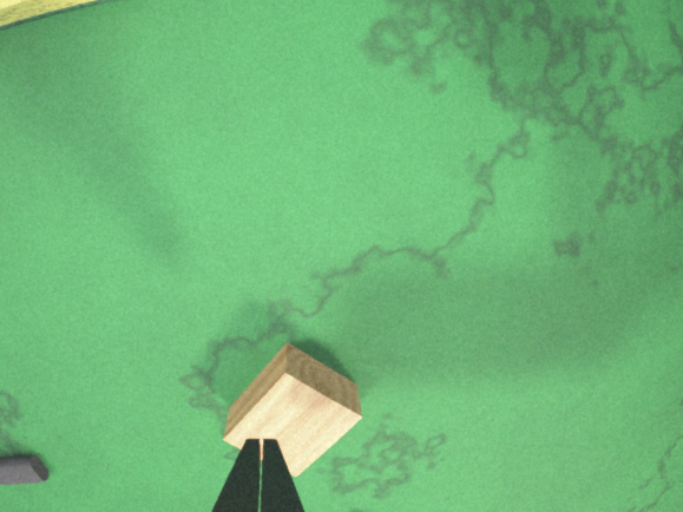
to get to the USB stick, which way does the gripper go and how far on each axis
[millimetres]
The arm brings its fingertips to the USB stick by translating the gripper 129 millimeters to the left, 71 millimeters down and 41 millimeters forward.
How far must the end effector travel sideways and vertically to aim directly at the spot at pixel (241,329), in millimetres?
Aligning the claw with the spot at pixel (241,329) in the gripper's frame takes 8 millimeters to the left and 16 millimeters up.
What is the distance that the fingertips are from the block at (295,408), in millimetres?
Distance from the fingertips to the block at (295,408): 26 millimeters.
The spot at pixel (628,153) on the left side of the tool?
nope
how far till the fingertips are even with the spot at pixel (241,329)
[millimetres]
Moving straight along its axis, the tool tip reaches the level of the spot at pixel (241,329) after 44 millimeters.
